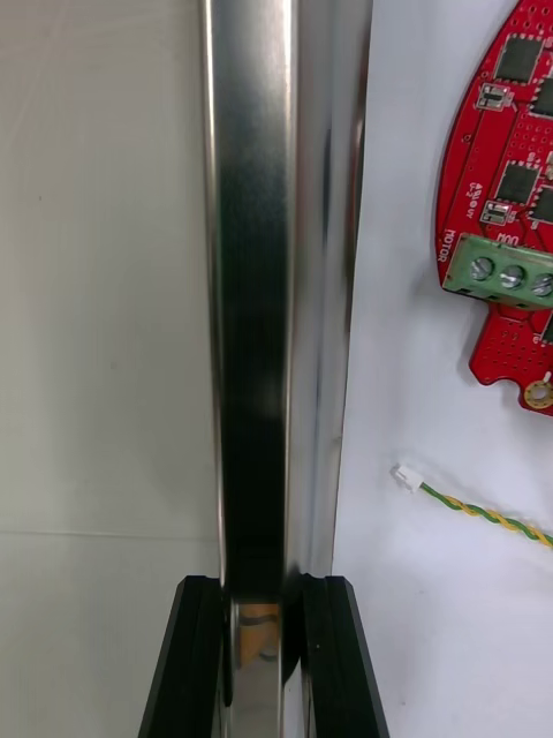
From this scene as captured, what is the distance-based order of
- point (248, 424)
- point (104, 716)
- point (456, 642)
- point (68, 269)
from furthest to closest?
1. point (104, 716)
2. point (456, 642)
3. point (68, 269)
4. point (248, 424)

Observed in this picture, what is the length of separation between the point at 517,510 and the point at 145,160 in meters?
0.111

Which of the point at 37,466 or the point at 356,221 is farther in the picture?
the point at 37,466

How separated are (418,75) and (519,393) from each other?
64mm

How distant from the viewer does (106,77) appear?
8.3 centimetres

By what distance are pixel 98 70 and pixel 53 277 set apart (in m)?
0.041

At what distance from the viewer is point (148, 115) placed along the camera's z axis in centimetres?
8.5

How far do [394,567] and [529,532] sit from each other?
0.107ft

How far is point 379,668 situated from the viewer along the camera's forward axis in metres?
0.126

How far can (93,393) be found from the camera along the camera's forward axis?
106 mm

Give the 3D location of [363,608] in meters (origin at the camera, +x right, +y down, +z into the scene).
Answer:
(0.025, 0.063, 0.119)

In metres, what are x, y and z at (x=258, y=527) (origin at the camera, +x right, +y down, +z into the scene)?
(-0.001, 0.028, 0.080)

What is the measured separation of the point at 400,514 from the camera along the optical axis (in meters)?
0.108

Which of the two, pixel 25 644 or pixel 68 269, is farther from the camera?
pixel 25 644

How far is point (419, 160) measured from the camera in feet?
0.267

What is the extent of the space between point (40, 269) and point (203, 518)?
70 mm

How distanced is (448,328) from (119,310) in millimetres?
69

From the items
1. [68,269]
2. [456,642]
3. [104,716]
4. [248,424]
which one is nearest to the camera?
[248,424]

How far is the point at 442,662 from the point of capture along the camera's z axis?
12.4cm

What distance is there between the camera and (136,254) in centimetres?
9.4

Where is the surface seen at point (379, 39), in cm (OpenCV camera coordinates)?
(1.9, -5.5, 7.5)

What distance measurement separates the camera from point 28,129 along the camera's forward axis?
0.286 feet
